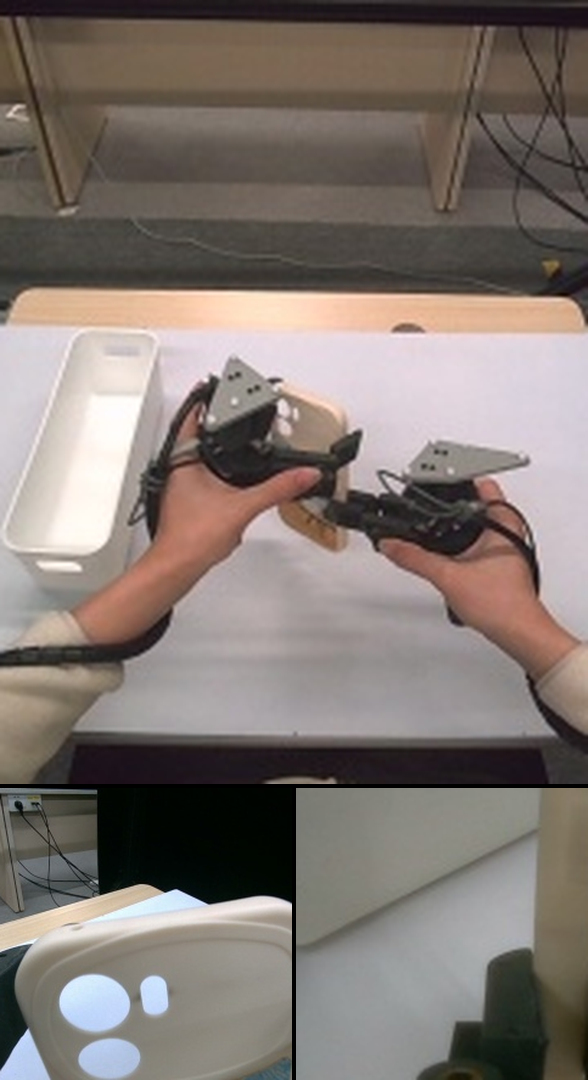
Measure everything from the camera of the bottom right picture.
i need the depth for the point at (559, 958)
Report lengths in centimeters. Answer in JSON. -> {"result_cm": 8.8}
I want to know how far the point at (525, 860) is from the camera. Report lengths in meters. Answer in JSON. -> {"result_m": 0.328}
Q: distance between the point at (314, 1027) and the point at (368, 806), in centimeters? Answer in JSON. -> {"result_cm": 11.5}
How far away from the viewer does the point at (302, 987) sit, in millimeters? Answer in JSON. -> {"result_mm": 293}
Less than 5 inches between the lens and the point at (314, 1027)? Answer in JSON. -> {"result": false}
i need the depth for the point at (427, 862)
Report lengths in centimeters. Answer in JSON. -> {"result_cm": 31.8}
